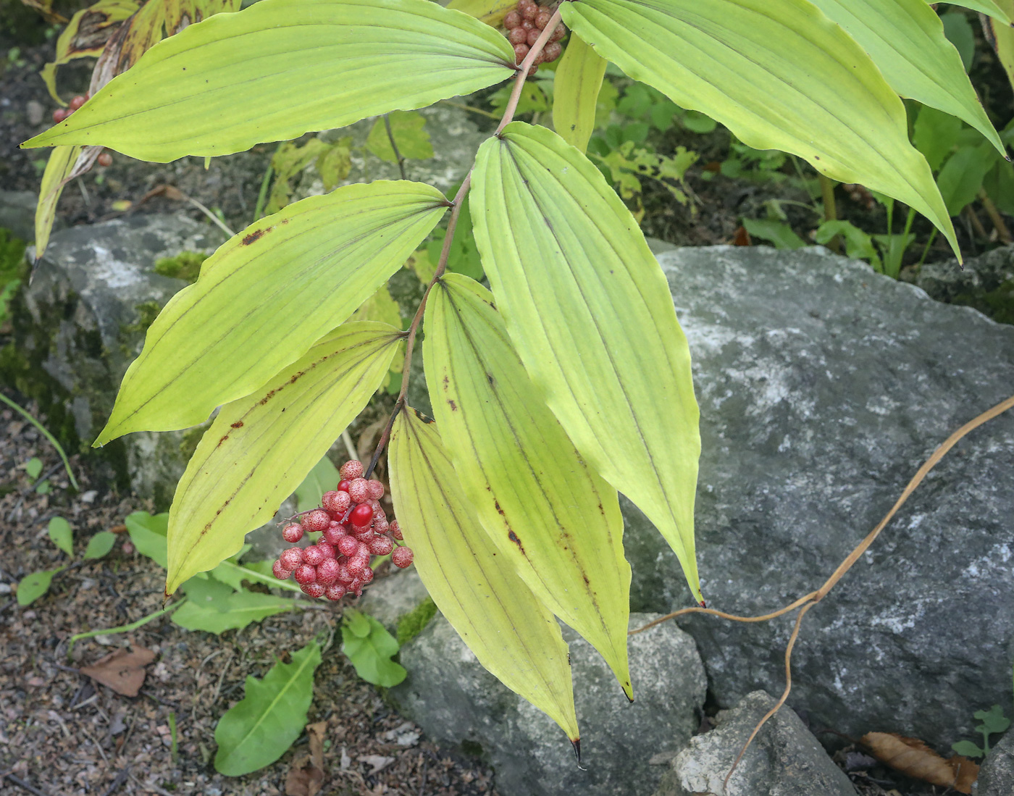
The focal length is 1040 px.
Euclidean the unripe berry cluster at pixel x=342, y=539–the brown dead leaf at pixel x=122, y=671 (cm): 20.7
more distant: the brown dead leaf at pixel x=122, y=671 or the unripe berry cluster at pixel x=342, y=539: brown dead leaf
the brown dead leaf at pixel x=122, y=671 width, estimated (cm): 2.0
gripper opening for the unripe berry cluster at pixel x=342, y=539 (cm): 3.6
